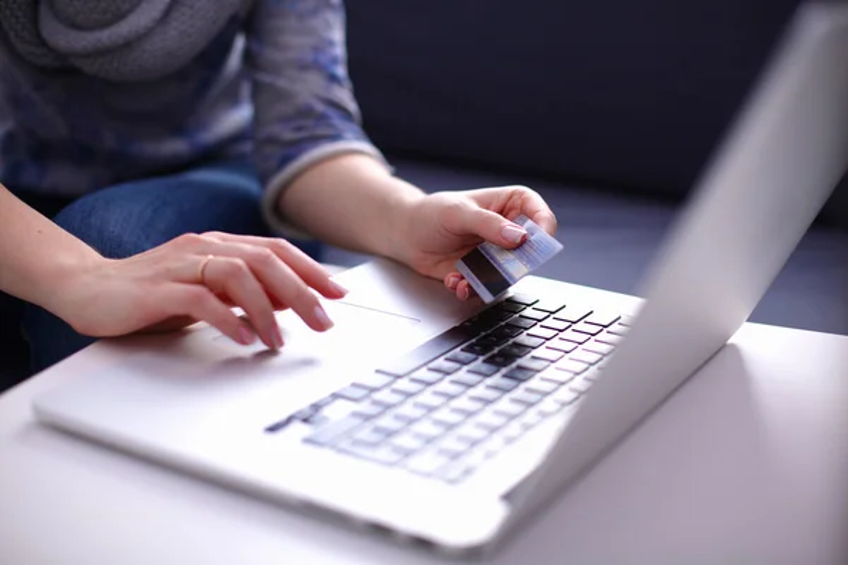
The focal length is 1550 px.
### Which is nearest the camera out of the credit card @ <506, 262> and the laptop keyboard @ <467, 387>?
The laptop keyboard.

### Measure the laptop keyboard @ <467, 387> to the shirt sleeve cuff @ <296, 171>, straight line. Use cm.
50.8 cm.

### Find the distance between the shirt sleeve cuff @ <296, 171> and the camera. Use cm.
137.4 cm.

